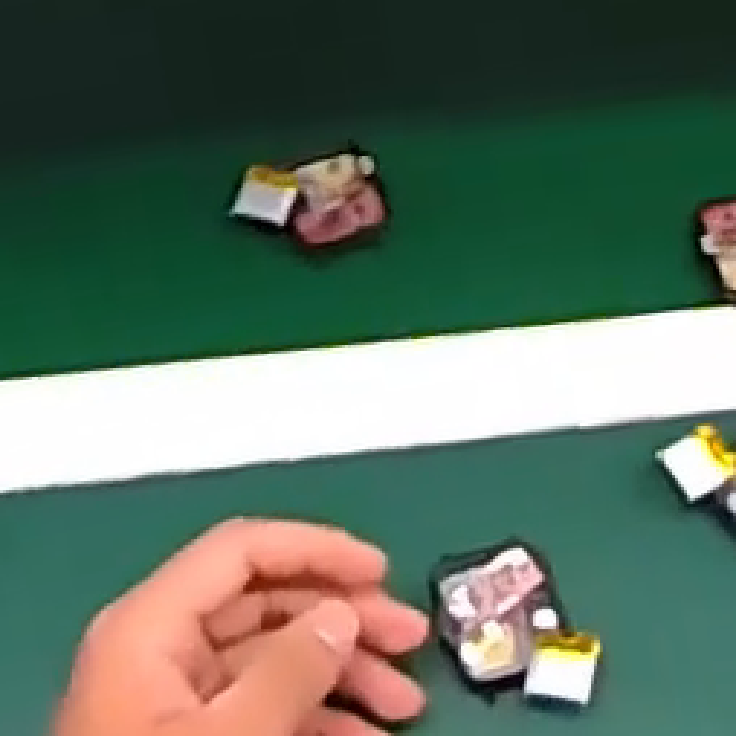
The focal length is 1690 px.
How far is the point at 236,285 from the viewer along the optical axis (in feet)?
2.037

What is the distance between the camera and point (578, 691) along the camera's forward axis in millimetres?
499

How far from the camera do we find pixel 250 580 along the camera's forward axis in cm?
46.8

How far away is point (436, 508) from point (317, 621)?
0.289 feet

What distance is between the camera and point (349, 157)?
61.1 centimetres

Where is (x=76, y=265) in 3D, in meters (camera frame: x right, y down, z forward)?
(-0.104, -0.037, 0.613)

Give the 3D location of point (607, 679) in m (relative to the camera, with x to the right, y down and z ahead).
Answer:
(0.073, 0.095, 0.511)

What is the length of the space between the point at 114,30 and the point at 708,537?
0.444 meters

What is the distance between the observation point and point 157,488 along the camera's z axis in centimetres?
59.0

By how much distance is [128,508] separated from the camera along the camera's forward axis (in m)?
0.587

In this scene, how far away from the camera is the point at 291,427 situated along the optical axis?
712 mm

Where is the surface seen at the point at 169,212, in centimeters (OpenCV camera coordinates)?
(-7.2, -5.6, 62.1)

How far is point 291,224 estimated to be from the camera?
1.954 feet

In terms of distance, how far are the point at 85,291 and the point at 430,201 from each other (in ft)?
0.426

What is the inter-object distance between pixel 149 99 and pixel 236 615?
16.70 inches

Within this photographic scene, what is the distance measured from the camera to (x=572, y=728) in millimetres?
505

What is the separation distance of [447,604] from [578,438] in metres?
0.070

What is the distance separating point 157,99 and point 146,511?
32.9 cm
